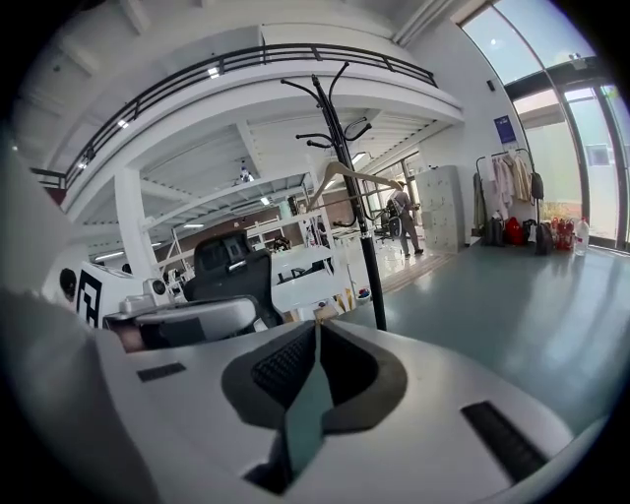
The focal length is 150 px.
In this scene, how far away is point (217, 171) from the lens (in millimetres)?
2483

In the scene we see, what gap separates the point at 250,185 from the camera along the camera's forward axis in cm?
126.6

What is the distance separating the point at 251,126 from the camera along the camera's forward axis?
163.6 centimetres

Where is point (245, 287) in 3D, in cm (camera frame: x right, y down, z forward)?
(-39.3, 21.5, 76.6)

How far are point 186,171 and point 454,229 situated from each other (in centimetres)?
528.7

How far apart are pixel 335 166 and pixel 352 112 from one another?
2391 millimetres

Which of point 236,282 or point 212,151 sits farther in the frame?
point 212,151

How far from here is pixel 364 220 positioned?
1.872 ft

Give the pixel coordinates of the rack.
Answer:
[359, 230]

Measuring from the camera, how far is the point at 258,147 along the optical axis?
2223 mm

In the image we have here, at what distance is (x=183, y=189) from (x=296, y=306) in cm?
349.0

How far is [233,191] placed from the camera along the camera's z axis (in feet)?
4.078

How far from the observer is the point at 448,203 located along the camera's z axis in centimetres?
236.4

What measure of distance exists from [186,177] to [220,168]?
0.688 metres

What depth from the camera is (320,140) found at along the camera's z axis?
8.467 ft

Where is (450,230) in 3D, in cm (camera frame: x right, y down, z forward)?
(283.6, -39.2, 250.5)

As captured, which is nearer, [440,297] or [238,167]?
[440,297]

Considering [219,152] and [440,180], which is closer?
[219,152]
